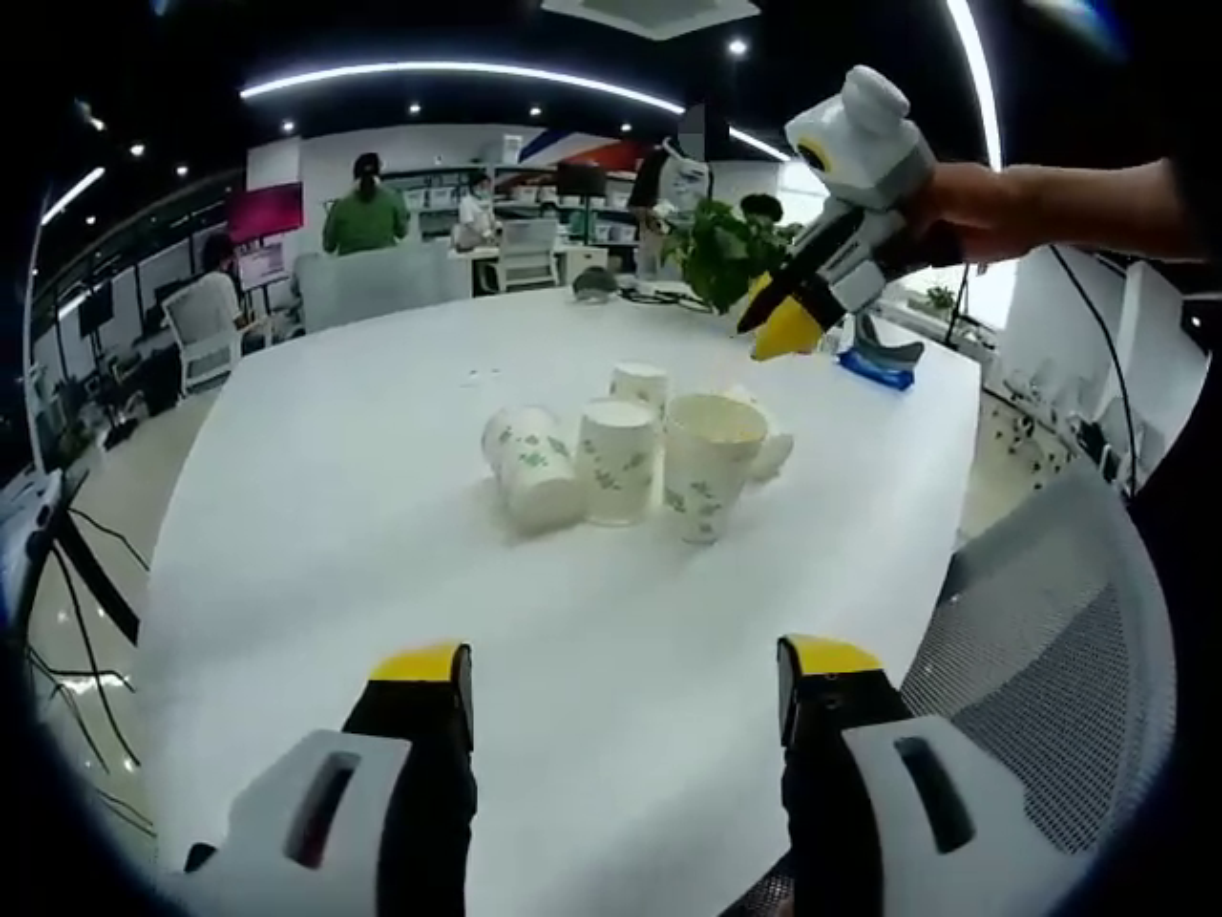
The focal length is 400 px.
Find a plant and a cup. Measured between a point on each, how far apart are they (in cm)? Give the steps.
Plant: at (722, 249), depth ≈ 71.7 cm
Cup: at (707, 459), depth ≈ 25.9 cm
Difference across the image ≈ 44.6 cm
Depth difference = 71.7 − 25.9 = 45.8 cm
Straight-line distance = √(difference across the image² + depth difference²) = √(44.6² + 45.8²) = 63.9 cm
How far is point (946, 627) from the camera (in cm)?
24.4
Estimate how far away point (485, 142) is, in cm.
374.7
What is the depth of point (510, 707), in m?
0.18
